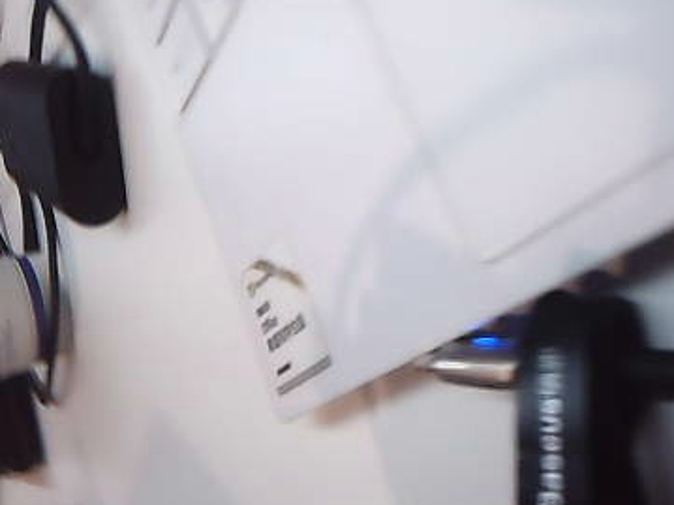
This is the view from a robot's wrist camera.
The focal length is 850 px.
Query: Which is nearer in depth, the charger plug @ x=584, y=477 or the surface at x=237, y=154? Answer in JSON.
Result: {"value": "charger plug @ x=584, y=477"}
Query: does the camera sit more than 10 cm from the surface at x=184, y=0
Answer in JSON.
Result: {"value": true}
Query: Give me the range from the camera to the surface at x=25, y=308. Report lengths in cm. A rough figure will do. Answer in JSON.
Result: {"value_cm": 40}
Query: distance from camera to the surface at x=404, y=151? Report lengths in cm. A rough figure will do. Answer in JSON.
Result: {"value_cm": 14}
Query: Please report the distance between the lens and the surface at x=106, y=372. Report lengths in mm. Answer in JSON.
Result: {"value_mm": 378}
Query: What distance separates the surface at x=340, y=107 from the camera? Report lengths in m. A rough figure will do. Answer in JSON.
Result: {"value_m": 0.16}
